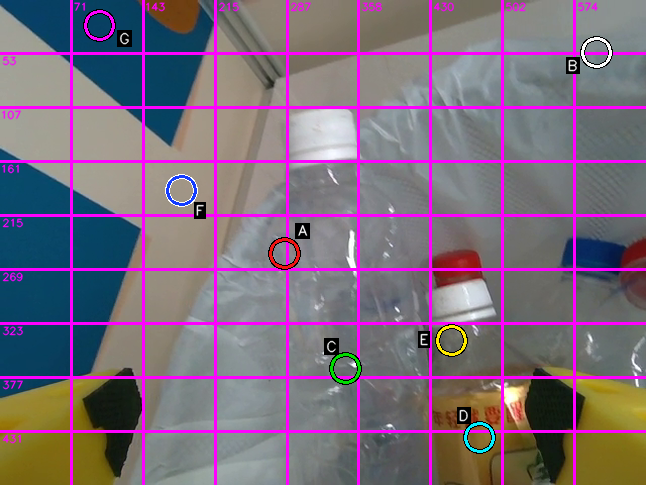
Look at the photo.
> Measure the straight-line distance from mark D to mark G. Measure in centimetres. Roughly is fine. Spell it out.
fifty-four centimetres
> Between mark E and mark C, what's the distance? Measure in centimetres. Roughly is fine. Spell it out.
seven centimetres
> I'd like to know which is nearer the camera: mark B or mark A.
mark B
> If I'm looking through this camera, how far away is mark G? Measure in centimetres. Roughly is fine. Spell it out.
forty-five centimetres
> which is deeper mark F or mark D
mark F
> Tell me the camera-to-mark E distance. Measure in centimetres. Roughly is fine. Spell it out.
nineteen centimetres
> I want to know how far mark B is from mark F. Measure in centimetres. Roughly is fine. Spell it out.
fifty centimetres
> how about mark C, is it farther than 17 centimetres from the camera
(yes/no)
yes
